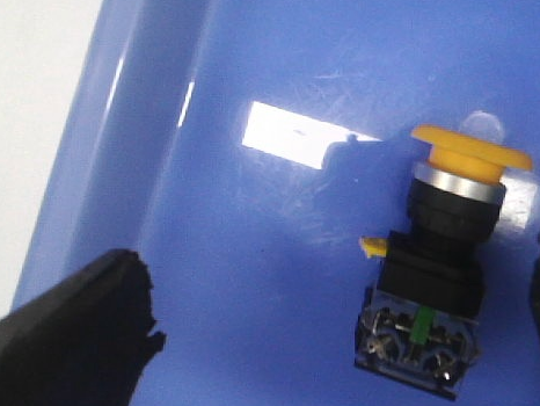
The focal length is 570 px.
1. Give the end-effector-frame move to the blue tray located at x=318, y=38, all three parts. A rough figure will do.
Go 0 inches to the left, 2 inches up and 4 inches forward.
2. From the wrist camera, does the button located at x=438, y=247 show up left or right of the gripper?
The answer is right.
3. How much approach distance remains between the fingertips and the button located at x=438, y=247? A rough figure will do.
About 2 inches along the axis.
